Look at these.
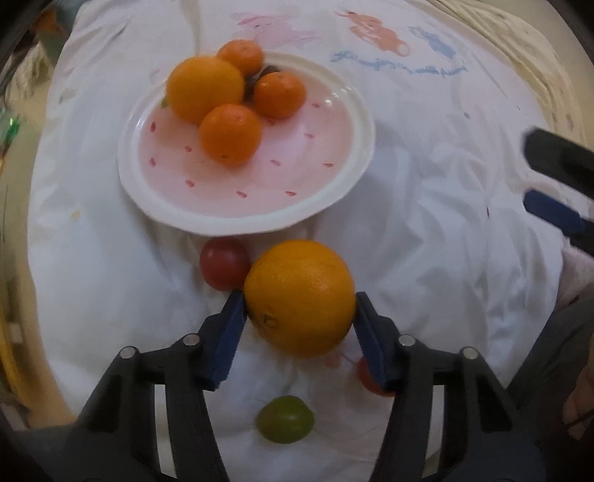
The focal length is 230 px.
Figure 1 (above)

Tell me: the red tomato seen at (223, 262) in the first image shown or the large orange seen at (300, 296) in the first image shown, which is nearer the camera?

The large orange.

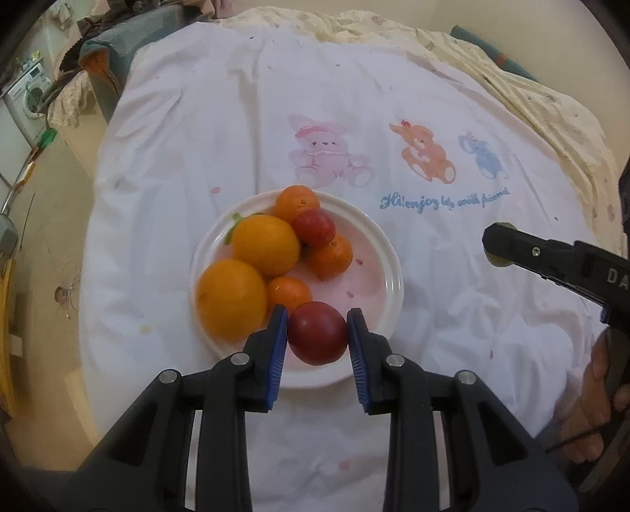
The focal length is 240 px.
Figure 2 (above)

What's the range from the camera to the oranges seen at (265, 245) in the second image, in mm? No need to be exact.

196mm.

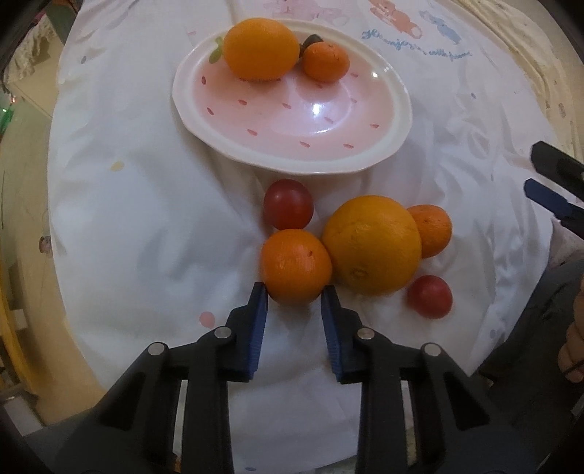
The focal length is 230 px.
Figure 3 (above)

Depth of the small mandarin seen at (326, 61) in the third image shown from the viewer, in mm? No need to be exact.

149mm.

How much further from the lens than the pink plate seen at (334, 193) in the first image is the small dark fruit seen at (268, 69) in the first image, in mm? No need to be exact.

31mm.

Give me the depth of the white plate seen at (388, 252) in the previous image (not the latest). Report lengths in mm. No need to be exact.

242mm.

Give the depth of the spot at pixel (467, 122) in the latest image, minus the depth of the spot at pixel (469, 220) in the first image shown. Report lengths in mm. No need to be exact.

29mm.

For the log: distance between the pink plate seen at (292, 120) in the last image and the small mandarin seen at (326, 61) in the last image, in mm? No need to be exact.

66mm.

